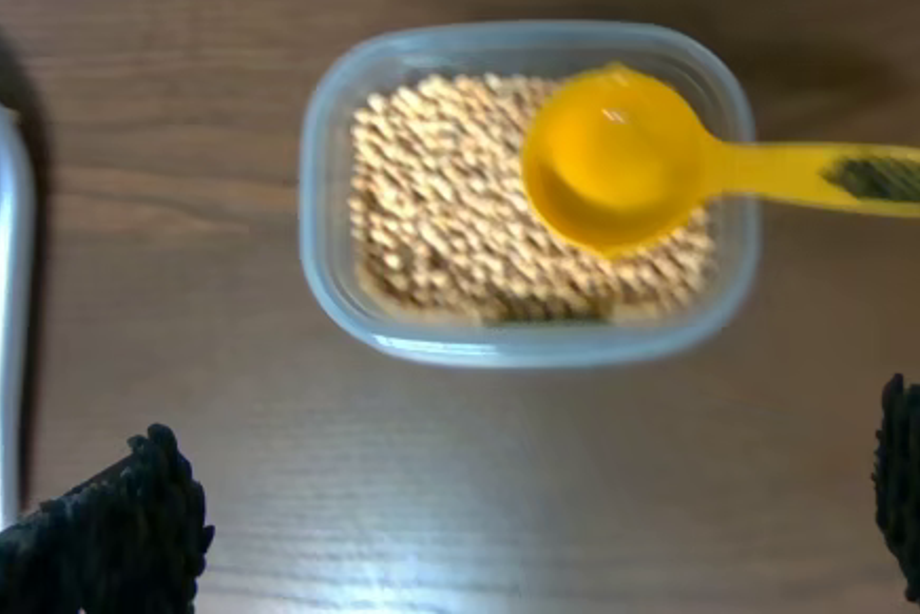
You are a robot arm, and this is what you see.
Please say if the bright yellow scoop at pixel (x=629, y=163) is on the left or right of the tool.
right

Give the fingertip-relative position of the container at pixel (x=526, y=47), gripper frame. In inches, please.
0.2 in to the right, 1.1 in up and 7.1 in forward to get there.

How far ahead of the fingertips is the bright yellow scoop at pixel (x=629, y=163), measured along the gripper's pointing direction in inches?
About 6.5 in, forward only.

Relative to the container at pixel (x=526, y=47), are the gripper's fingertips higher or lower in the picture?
In the picture, the gripper's fingertips appear lower than the container at pixel (x=526, y=47).

